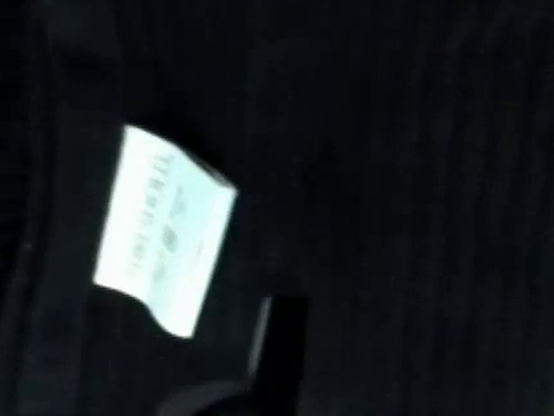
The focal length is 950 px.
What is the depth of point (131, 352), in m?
0.246
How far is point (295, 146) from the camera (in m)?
0.232
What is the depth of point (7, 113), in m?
0.220
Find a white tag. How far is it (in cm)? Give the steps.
Location: (172, 195)
Endpoints: (107, 218), (219, 249)
Apparent size = √((219 − 107)² + (249 − 218)²) = 116 px
Actual size ≈ 2.9 cm
Depth = focal length × actual size / apparent size = 950 × 2.9 / 116 = 23.8 cm
